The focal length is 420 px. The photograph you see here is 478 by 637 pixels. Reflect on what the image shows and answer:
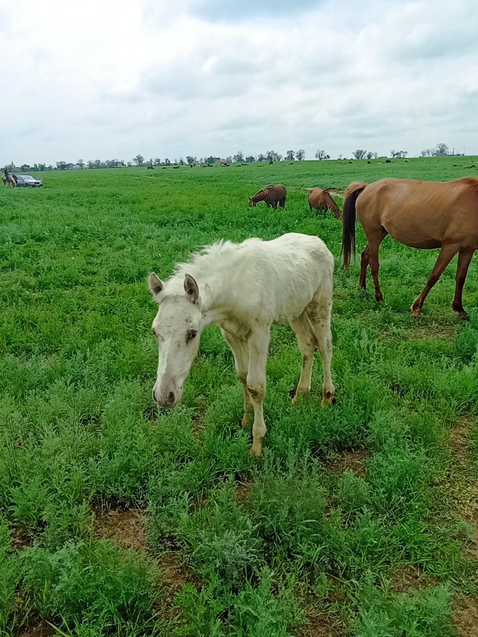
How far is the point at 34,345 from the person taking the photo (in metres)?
5.43

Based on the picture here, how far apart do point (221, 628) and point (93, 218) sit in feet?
48.4

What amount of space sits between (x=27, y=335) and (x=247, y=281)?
367 centimetres

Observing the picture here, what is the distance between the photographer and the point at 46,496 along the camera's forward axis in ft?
10.0

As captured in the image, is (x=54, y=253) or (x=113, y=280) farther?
(x=54, y=253)

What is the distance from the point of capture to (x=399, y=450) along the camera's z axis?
342 centimetres

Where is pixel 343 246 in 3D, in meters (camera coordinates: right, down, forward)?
(2.14, -1.49, 8.61)

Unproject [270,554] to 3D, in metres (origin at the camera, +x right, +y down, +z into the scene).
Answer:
(0.20, 1.55, 2.76)

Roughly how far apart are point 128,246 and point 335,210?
28.1 feet

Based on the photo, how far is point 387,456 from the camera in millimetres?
3418

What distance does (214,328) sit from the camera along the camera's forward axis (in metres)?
5.91

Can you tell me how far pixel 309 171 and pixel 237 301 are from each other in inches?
1992

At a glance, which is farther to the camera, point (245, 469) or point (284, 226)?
point (284, 226)

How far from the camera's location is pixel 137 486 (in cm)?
322

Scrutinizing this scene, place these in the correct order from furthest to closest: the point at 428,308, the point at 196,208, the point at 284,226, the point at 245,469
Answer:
the point at 196,208 > the point at 284,226 > the point at 428,308 > the point at 245,469

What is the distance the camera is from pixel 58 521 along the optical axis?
2.83 meters

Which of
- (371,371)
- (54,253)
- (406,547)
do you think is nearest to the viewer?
(406,547)

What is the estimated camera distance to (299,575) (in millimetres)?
2584

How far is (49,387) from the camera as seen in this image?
174 inches

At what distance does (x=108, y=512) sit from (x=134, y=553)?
0.55m

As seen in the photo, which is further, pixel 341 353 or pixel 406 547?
pixel 341 353

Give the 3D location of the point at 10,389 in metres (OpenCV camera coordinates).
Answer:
(-2.39, 0.74, 4.38)

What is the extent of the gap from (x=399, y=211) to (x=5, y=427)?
263 inches
